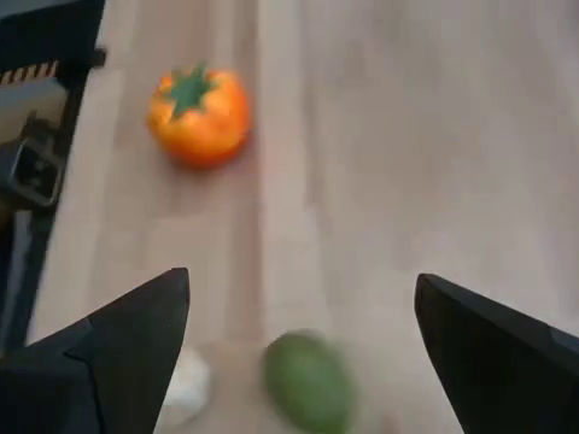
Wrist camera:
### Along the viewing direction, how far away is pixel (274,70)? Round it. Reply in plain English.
In camera coordinates, pixel (274,70) has a depth of 36 cm.

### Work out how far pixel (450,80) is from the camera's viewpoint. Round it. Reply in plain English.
Measured from the camera, pixel (450,80) is 33 cm away.

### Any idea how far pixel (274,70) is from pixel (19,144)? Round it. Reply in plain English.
The distance separating pixel (274,70) and pixel (19,144) is roughly 22 cm.

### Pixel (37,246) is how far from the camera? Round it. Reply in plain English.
The range from the camera to pixel (37,246) is 32 cm.

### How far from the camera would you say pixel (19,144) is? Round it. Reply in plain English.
Pixel (19,144) has a depth from the camera of 30 cm.

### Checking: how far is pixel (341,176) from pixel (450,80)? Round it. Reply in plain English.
A string stretched from pixel (341,176) to pixel (450,80) would measure 12 cm.

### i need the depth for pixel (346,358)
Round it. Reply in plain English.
The camera sees pixel (346,358) at a depth of 25 cm.

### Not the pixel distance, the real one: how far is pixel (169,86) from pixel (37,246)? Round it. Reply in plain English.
Going straight from pixel (169,86) to pixel (37,246) covers 18 cm.

